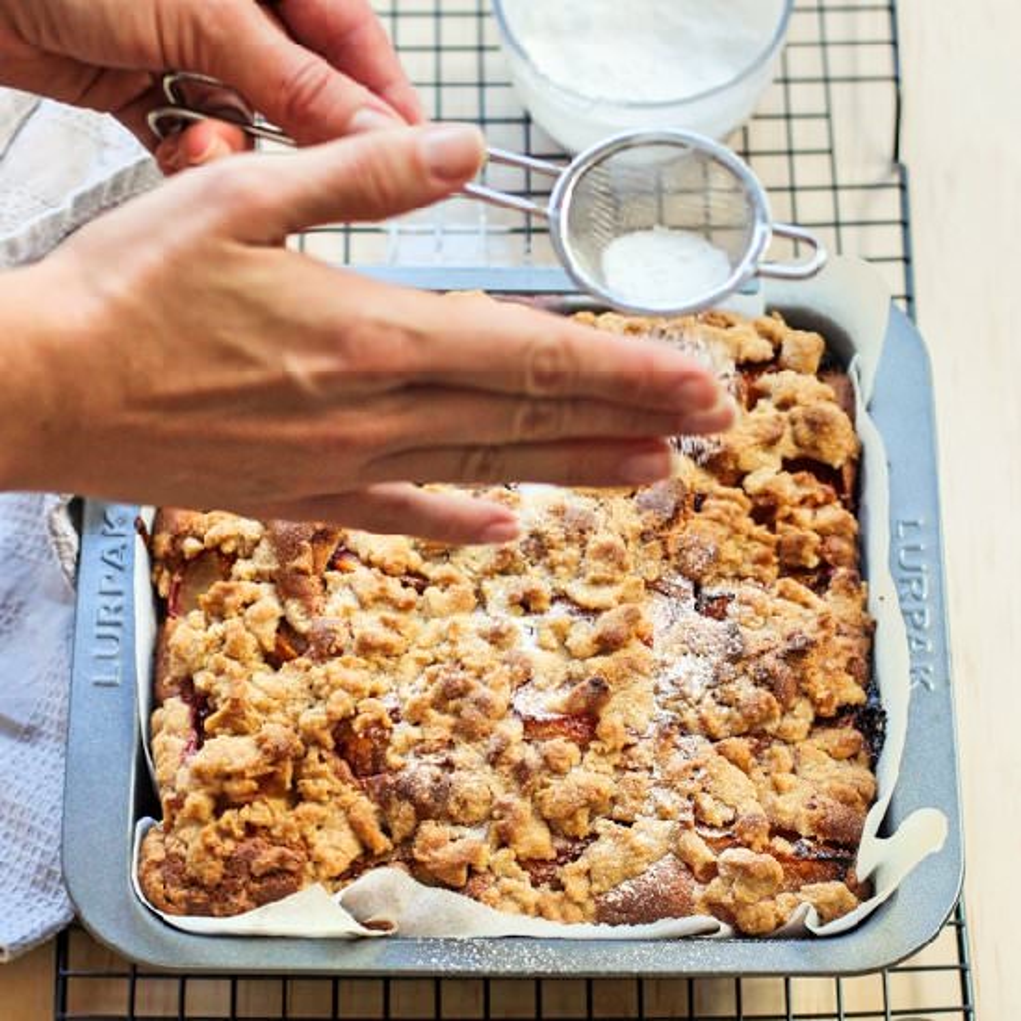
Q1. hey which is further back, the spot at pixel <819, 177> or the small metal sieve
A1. spot at pixel <819, 177>

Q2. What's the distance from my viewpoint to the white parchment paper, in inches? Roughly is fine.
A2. 29

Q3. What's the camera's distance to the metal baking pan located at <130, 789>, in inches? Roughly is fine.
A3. 28

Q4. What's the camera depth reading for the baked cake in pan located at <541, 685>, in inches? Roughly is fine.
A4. 29

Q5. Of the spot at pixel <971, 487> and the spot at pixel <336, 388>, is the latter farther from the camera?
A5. No

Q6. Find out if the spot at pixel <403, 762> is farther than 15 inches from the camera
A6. Yes

